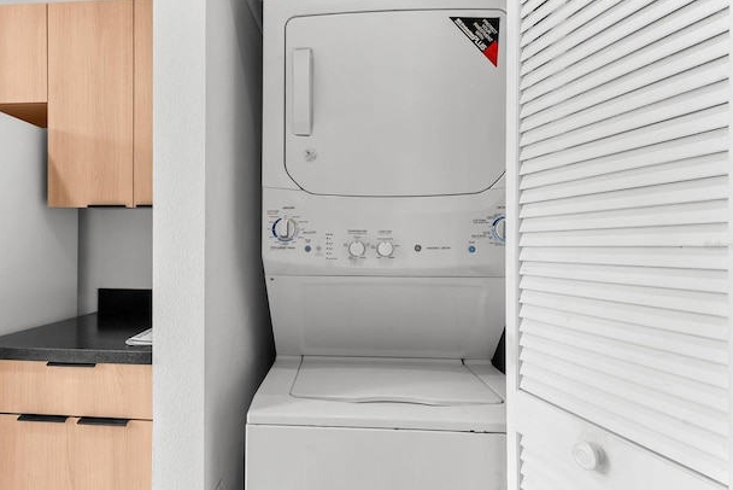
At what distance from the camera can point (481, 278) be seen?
132cm

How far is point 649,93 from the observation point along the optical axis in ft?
2.16

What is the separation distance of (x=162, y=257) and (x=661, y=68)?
1081 mm

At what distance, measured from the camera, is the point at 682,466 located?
62cm

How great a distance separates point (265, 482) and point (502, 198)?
1.00 metres

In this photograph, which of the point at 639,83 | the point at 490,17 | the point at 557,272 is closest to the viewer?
the point at 639,83

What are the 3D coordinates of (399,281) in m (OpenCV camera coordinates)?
(0.10, 0.11, 1.33)

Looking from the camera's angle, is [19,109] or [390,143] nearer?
[390,143]

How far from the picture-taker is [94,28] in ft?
5.60

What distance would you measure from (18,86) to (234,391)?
1.55m

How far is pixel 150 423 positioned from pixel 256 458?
1.68 feet

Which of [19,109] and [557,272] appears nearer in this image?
[557,272]

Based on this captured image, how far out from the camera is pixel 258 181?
5.02 ft

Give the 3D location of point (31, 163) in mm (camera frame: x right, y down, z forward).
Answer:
(-1334, -325, 1699)

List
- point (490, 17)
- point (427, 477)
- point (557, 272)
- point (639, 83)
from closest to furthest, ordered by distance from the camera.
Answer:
point (639, 83) → point (557, 272) → point (427, 477) → point (490, 17)

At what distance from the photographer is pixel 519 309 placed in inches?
36.8

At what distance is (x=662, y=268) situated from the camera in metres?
0.65

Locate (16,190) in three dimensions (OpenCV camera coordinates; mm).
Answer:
(-1335, -209, 1623)

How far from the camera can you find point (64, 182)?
1720mm

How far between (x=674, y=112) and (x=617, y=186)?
0.43 feet

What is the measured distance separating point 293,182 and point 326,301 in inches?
15.1

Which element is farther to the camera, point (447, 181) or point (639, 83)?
point (447, 181)

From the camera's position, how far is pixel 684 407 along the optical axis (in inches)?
24.3
